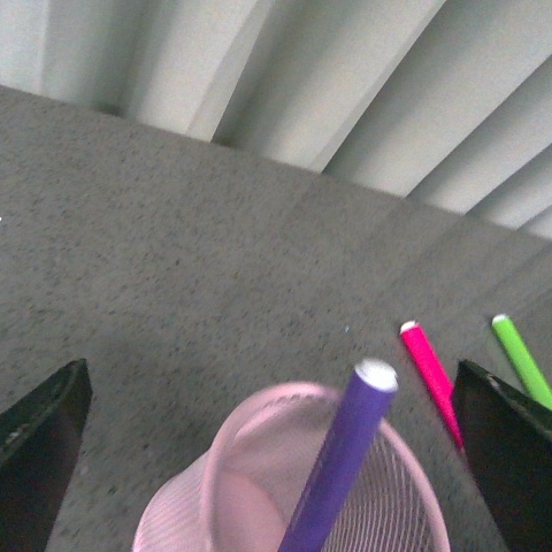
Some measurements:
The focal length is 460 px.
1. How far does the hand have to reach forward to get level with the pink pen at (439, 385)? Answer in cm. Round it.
18 centimetres
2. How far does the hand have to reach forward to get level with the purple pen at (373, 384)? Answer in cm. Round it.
1 centimetre
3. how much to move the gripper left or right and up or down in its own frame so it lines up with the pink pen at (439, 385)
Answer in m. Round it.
right: 0.15 metres, down: 0.17 metres
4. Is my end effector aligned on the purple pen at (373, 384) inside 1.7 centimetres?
no
